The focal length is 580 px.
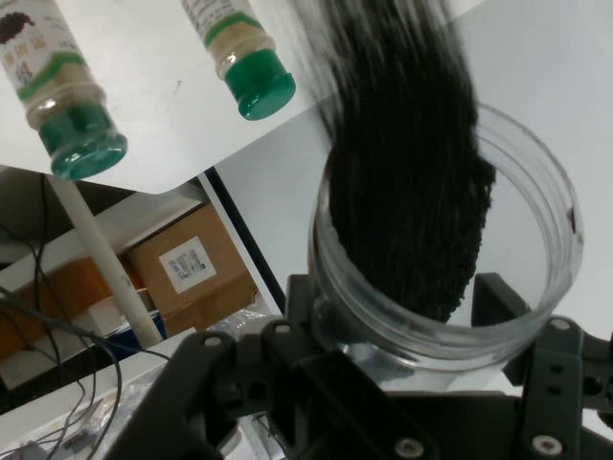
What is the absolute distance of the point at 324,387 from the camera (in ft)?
0.353

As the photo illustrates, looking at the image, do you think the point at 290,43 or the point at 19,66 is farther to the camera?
the point at 290,43

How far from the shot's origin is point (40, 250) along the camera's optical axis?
1192 millimetres

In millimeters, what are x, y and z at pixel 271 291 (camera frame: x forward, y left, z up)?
(985, 61, -107)

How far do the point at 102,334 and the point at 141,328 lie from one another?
13.5 cm

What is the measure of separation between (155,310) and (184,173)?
686 millimetres

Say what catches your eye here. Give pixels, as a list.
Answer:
- jar (536, 240)

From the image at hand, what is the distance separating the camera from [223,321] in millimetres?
1299

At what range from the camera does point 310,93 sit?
2.276 ft

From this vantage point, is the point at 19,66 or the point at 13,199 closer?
the point at 19,66

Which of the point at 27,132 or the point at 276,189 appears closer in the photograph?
the point at 27,132

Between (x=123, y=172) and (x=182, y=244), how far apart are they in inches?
27.98

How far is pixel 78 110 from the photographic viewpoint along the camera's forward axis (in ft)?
0.884

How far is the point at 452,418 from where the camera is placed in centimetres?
10.9

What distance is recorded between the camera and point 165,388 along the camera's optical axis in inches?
4.58

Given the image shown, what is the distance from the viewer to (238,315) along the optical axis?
129.3 cm

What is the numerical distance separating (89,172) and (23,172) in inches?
39.93

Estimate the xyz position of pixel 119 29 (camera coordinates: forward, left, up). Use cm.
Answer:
(37.5, 12.1, 12.8)
